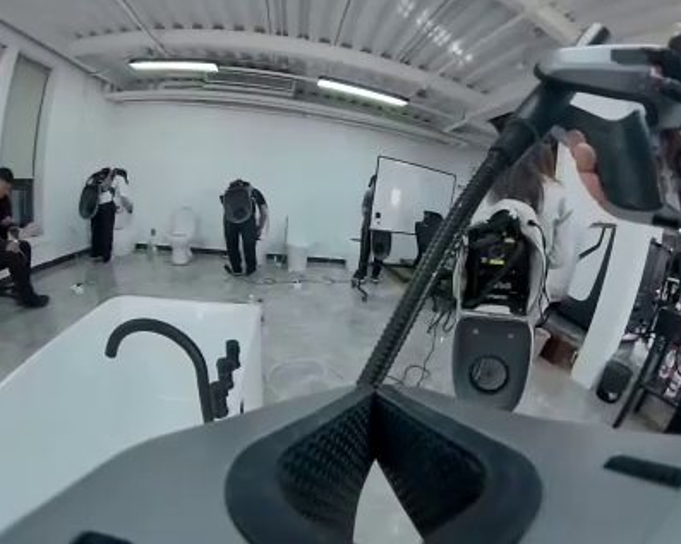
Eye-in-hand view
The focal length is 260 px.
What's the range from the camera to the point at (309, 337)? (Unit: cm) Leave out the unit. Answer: 208.6
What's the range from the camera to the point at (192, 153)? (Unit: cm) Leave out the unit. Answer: 357.6
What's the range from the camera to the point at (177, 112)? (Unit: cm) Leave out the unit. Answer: 336.1
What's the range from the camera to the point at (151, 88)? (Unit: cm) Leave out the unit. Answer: 308.5
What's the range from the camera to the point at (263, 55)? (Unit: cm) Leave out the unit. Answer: 260.5
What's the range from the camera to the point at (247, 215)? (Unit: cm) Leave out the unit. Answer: 295.8
